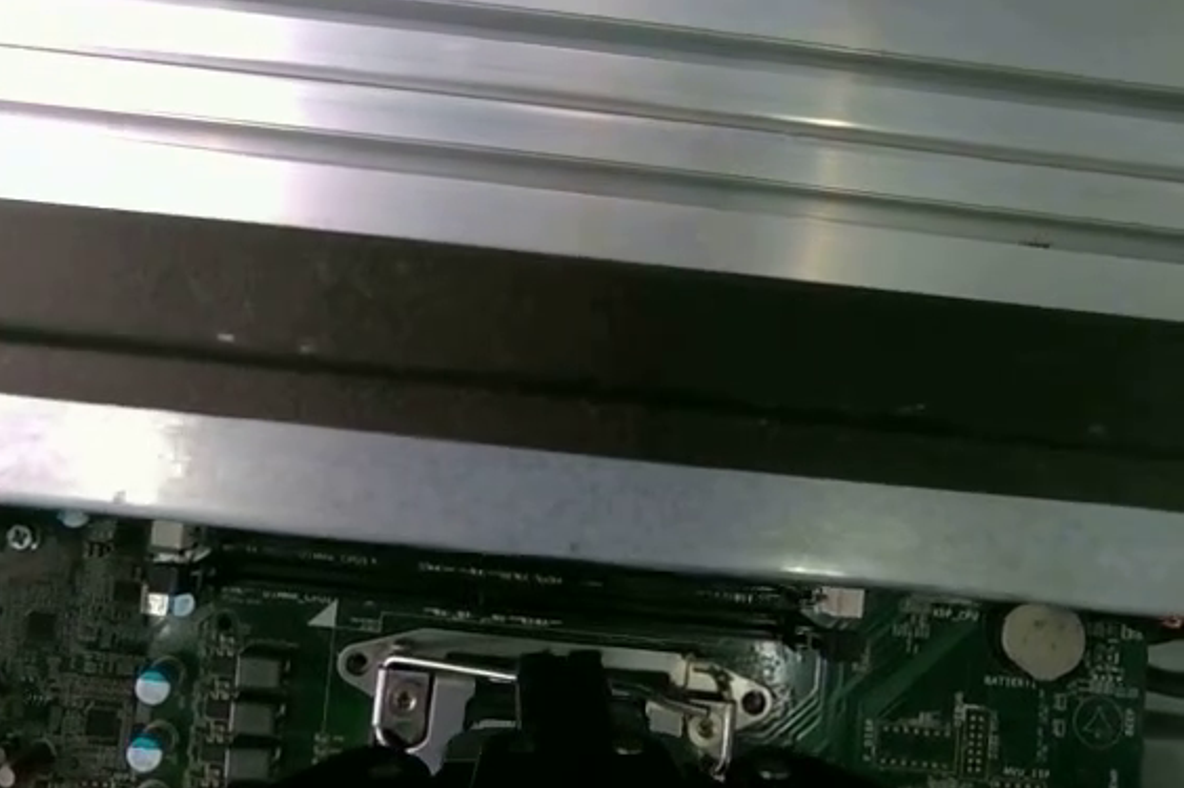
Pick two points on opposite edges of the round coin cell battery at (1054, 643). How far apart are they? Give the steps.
Actual size ~ 2.0 cm
Endpoints: (1002, 643), (1084, 643)
Size in pixels = 1084 - 1002 = 82 px
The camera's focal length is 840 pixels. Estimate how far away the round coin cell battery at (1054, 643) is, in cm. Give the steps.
Depth = focal length * actual size / size in pixels = 840 * 2.0 / 82 = 20.5 cm
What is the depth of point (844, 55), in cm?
22.7
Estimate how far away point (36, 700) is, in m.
0.193
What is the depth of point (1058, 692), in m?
0.199
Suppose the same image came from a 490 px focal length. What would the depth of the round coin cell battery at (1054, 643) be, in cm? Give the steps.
Depth = focal length * actual size / size in pixels = 490 * 2.0 / 82 = 12.0 cm
